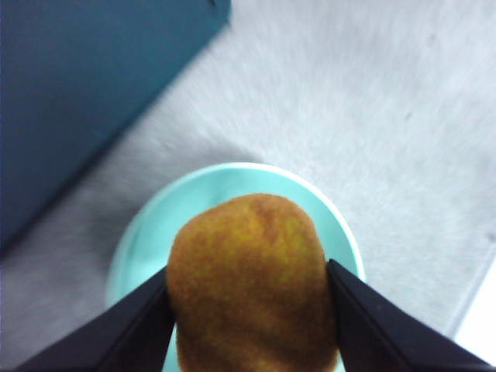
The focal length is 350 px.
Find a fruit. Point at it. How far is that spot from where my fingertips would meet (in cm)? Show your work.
Where the fingertips would meet: pixel (256, 270), depth ≈ 12.3 cm
Fruit: pixel (246, 278), depth ≈ 9.5 cm
Forward = object depth - fingertip depth = 9.5 - 12.3 = -2.8 cm
Right of the fingertips ≈ -0.3 cm
Down from the fingertips ≈ -0.5 cm
Total distance = √(forward² + right² + down²) = √((-2.8)² + (-0.3)² + (-0.5)²) = 2.9 cm
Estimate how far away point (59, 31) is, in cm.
23.5
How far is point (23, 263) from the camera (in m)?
0.205
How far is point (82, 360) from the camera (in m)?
0.070
